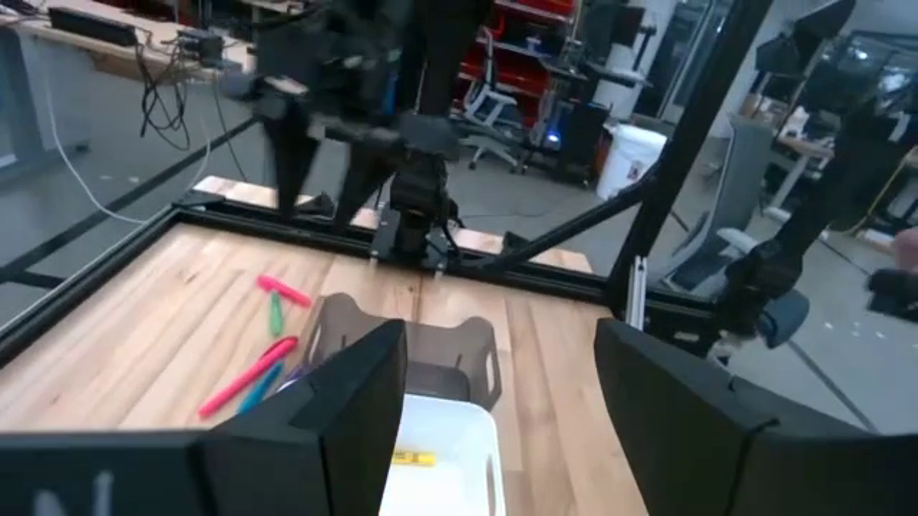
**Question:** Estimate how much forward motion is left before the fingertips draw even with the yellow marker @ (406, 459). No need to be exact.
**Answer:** 26 cm

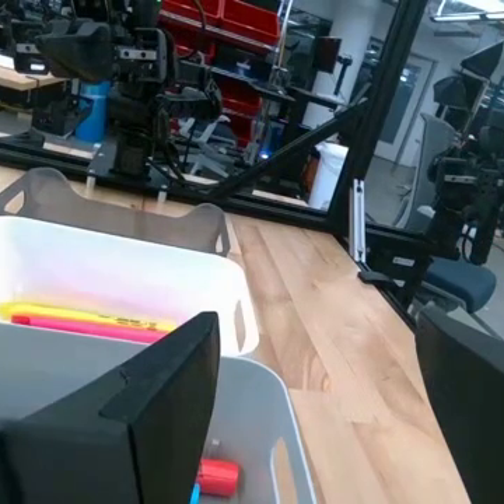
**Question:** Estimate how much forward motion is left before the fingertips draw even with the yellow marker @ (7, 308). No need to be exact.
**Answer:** 22 cm

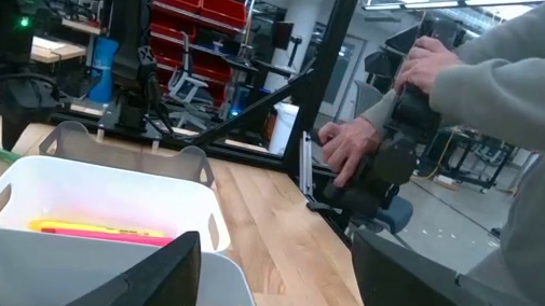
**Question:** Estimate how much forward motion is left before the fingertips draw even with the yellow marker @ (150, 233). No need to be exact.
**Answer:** 27 cm

